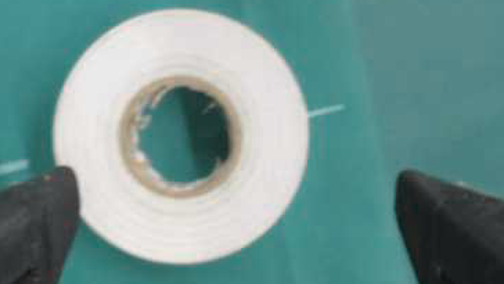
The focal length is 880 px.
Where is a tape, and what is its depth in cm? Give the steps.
Pixel: (162, 220)
Edge pixels: (128, 20), (237, 250)
Apparent size = √((237 - 128)² + (250 - 20)²) = 255 px
True size ≈ 7.7 cm
Depth = focal length · true size / apparent size = 880 · 7.7 / 255 = 26.6 cm
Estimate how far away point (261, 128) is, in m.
0.266
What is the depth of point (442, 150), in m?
0.291
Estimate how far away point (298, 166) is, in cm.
26.7
